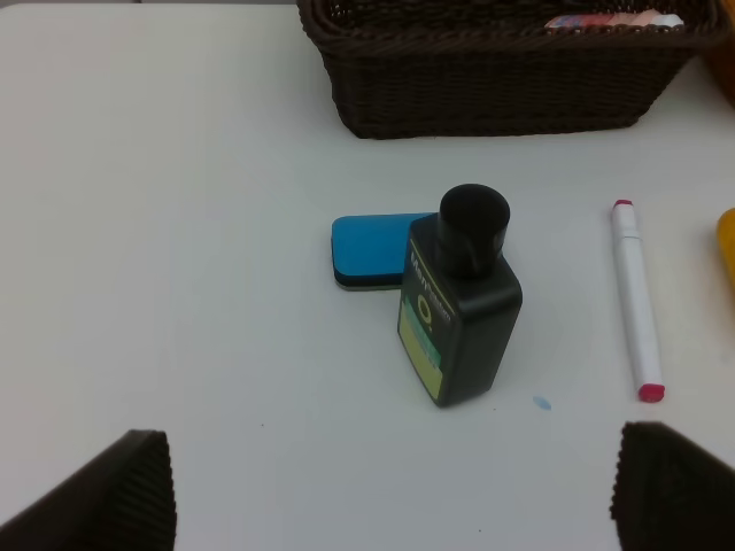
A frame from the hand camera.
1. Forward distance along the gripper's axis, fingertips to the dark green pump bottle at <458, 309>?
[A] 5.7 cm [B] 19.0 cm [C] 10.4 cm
B
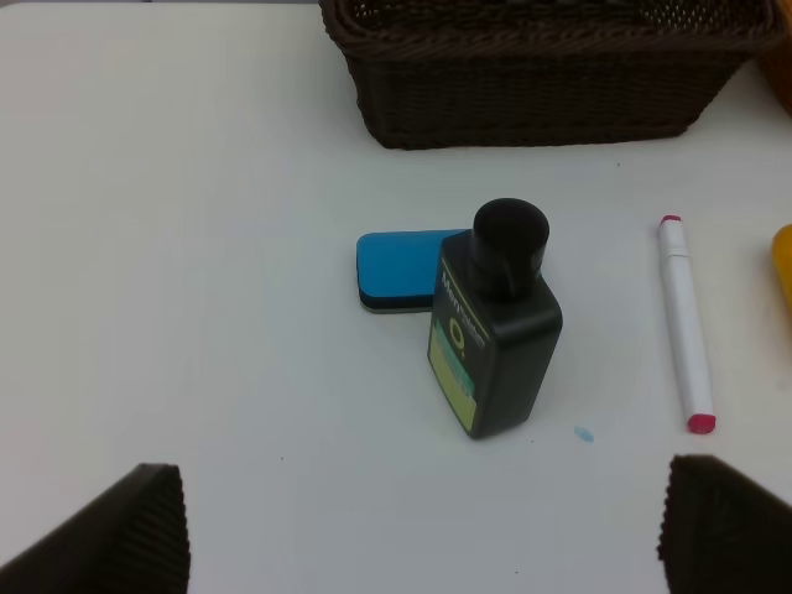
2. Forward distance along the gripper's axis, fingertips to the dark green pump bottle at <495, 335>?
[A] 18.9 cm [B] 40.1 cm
A
